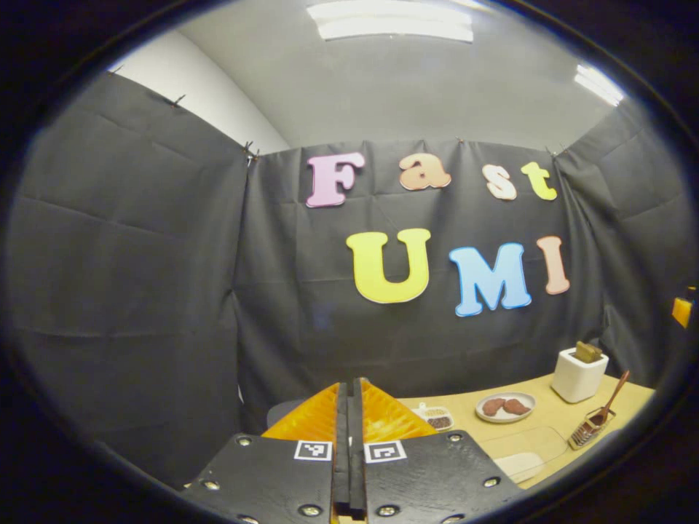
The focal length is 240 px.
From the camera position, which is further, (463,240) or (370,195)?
(370,195)

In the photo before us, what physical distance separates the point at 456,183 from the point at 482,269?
503 millimetres

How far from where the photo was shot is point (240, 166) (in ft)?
3.85

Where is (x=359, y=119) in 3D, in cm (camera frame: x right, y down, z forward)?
(11.6, -193.9, 230.1)

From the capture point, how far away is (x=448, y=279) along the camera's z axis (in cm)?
86.2

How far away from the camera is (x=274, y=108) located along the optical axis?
6.991ft

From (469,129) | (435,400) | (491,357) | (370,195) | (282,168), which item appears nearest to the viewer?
(435,400)

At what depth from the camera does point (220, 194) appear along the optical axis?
3.272 feet

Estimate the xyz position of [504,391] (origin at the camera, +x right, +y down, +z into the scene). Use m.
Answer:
(0.588, 0.552, 0.599)

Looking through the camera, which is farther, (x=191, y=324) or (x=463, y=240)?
(x=463, y=240)

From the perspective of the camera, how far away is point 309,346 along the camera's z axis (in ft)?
2.86

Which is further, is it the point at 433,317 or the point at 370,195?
the point at 370,195

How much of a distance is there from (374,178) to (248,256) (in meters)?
0.75

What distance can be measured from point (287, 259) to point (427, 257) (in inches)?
23.60

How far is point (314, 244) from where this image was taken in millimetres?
1009

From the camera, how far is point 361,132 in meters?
2.51

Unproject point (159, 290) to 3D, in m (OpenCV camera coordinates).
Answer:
(-0.676, 0.113, 0.615)

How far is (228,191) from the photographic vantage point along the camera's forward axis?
41.81 inches

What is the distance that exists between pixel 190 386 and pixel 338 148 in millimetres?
1502

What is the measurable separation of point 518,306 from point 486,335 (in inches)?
8.35

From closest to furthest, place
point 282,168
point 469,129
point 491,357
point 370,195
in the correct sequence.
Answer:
point 491,357, point 370,195, point 282,168, point 469,129

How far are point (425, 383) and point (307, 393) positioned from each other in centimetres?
51.6

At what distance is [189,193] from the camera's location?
806 mm
